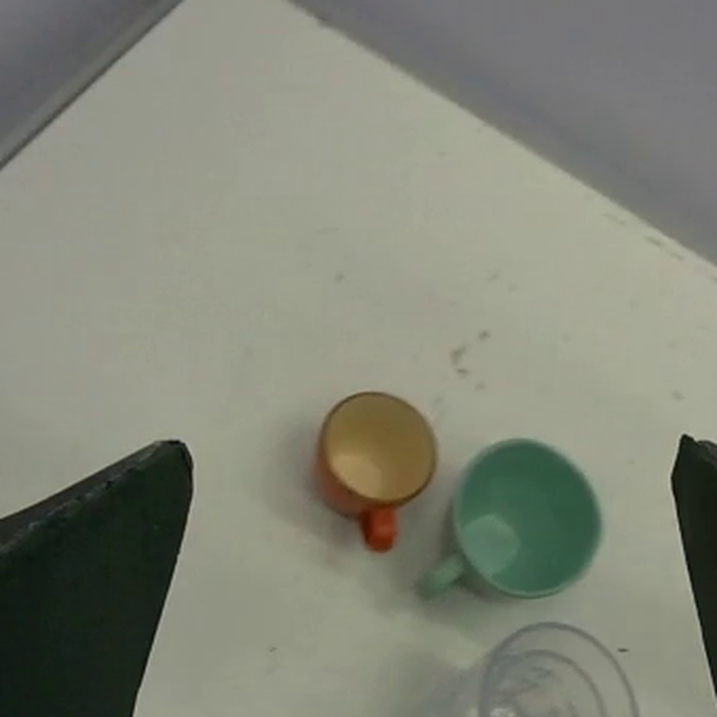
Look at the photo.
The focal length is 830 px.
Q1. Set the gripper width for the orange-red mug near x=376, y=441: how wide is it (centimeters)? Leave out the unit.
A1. 6.0

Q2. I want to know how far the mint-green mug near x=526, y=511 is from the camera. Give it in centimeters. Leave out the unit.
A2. 49.7

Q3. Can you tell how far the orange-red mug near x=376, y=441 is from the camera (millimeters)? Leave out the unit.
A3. 443

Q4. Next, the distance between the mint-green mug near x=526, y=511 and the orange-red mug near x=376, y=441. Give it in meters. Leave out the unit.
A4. 0.111

